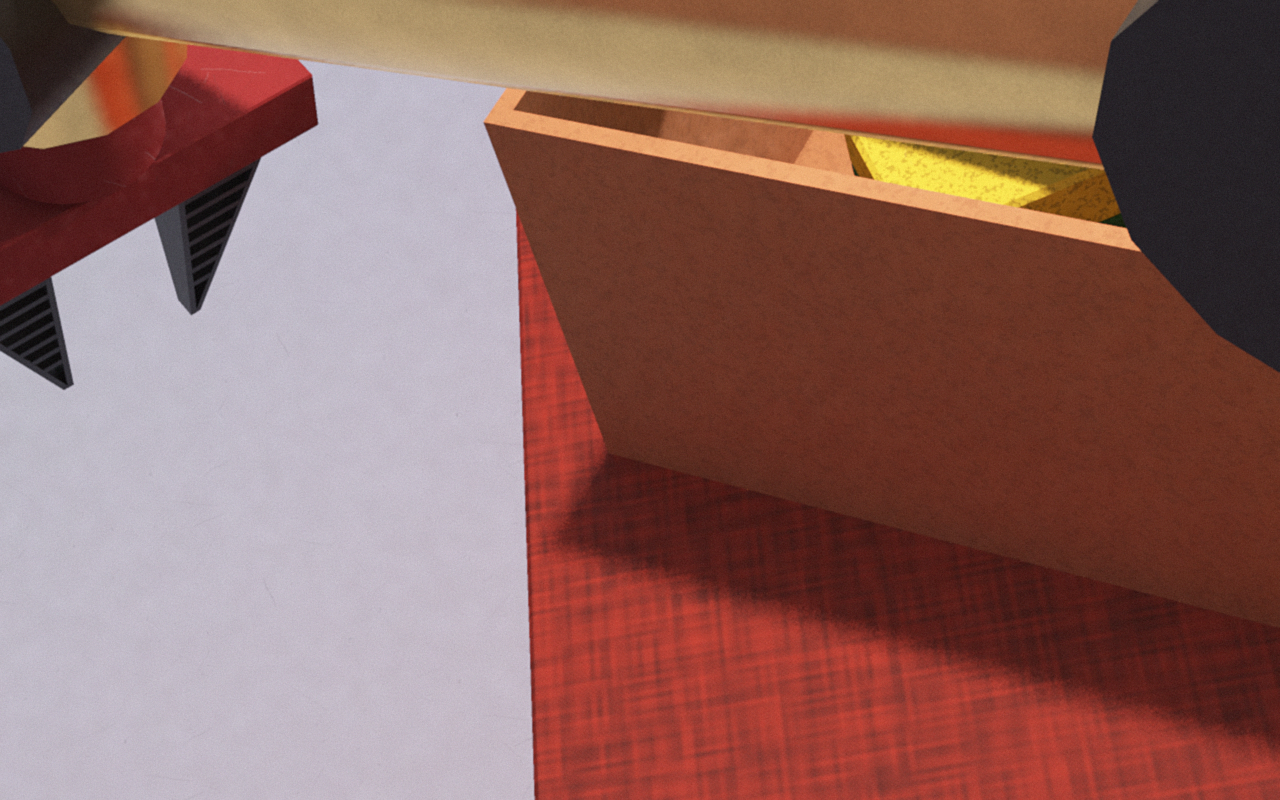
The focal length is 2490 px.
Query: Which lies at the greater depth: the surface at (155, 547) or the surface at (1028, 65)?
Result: surface at (155, 547)
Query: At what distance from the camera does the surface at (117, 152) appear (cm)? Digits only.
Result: 74.6
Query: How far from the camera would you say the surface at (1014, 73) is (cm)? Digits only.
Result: 44.3
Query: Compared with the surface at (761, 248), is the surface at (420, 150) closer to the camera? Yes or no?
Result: no
